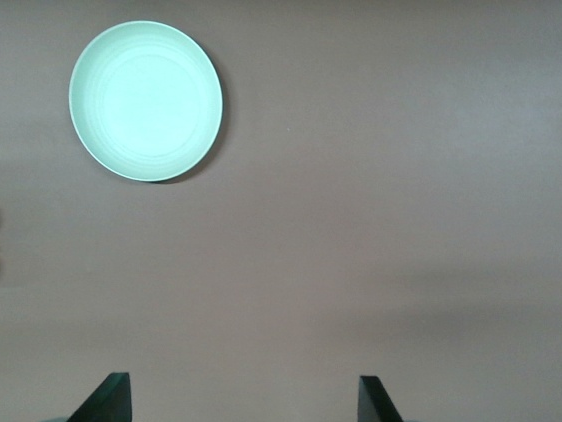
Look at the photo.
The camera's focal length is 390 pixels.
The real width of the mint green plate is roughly 23 centimetres.
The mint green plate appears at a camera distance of 58 centimetres.
